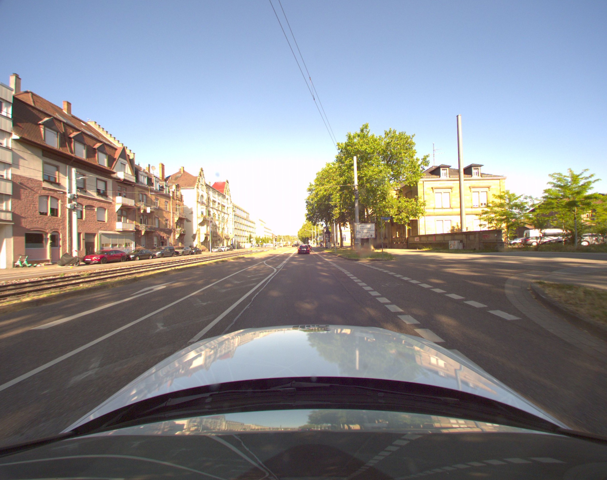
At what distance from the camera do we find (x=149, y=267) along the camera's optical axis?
1789 centimetres

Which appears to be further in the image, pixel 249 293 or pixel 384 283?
pixel 384 283

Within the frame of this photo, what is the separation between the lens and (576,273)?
720cm

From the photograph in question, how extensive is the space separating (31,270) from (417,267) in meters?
30.8

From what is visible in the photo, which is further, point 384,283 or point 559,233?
point 559,233

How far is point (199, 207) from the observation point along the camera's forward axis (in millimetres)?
57498

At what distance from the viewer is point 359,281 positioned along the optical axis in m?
8.23

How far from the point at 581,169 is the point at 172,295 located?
2854 centimetres

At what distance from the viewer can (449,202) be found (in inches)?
1237

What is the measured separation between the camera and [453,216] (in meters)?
31.2

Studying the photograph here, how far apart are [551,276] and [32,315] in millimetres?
13693

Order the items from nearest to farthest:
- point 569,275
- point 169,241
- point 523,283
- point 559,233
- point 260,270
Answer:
point 523,283
point 569,275
point 260,270
point 559,233
point 169,241

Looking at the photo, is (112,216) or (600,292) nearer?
(600,292)

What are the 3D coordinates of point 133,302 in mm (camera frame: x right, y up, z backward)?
(-4490, -1633, -5864)

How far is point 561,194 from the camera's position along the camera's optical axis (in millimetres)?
18926

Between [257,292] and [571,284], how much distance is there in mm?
8177

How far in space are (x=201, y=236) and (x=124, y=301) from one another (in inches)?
2201

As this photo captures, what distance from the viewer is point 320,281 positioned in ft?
27.3

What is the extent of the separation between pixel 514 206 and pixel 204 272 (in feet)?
95.5

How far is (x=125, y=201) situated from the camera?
32.8m

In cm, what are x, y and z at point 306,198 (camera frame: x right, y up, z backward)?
(-24, 921, -5286)

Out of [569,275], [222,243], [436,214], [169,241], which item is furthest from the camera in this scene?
[222,243]

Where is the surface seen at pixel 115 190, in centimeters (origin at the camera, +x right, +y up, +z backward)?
(-2708, 674, -3198)
